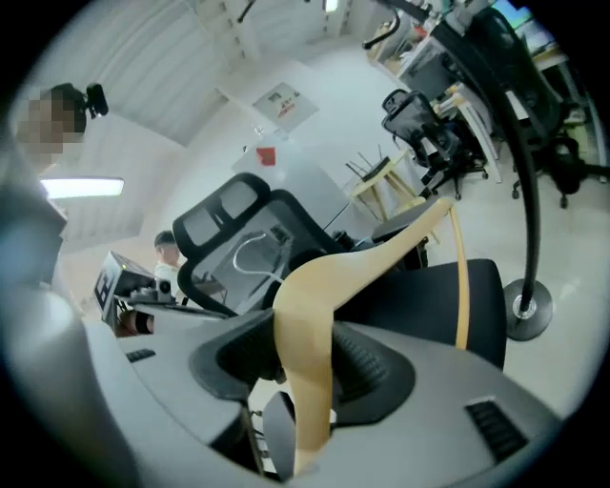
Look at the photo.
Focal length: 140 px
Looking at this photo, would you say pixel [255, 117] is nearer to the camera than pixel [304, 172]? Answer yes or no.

No

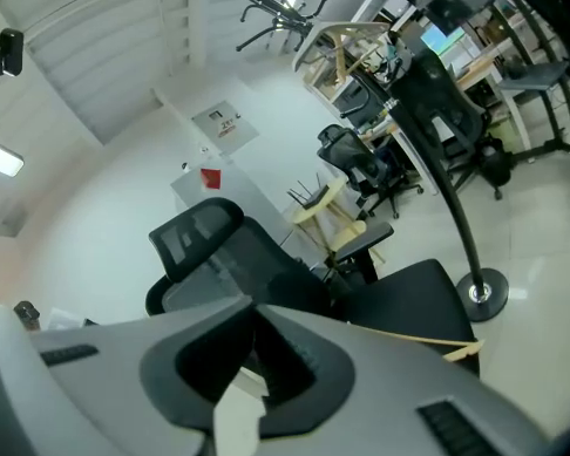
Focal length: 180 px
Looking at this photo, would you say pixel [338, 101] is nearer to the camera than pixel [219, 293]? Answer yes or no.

No

